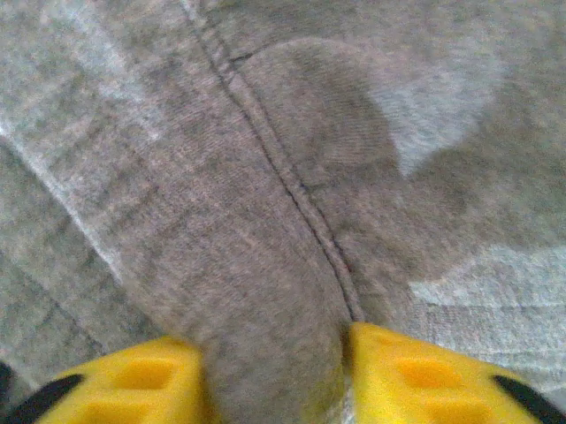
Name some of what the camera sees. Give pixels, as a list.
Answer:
- grey cloth (265, 221)

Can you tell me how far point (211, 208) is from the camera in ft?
0.244

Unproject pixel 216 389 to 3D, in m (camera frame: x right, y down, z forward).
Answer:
(-0.014, 0.037, 0.070)

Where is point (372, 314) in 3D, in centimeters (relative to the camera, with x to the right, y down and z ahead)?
(2.8, 3.4, 11.1)

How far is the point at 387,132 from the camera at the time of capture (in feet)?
0.278

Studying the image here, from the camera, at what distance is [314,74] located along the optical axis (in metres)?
0.084

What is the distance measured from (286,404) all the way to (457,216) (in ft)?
0.243

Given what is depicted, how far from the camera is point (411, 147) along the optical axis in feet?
0.281

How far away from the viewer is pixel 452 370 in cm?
6.7

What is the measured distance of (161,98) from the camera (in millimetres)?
77

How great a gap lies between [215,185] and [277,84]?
0.029 metres

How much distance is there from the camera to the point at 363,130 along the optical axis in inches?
3.35

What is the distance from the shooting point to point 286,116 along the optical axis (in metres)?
0.085

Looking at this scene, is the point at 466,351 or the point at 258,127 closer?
the point at 258,127

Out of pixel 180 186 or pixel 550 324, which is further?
pixel 550 324

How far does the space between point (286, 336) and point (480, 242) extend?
0.234 ft

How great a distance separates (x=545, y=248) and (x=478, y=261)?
19 millimetres
